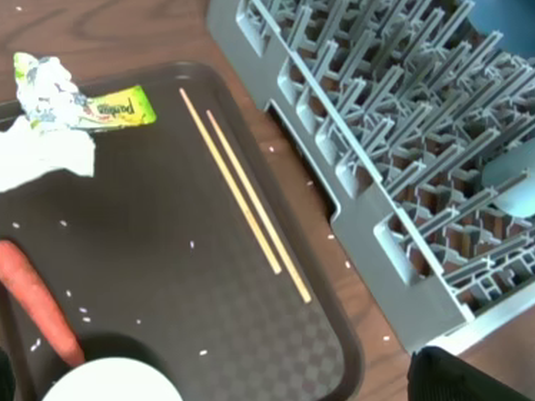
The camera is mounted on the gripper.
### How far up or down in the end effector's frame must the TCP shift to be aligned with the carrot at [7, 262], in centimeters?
down by 15.1

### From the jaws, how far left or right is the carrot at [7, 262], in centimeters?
left by 18.0

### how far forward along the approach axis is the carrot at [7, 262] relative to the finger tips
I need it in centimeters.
27.2

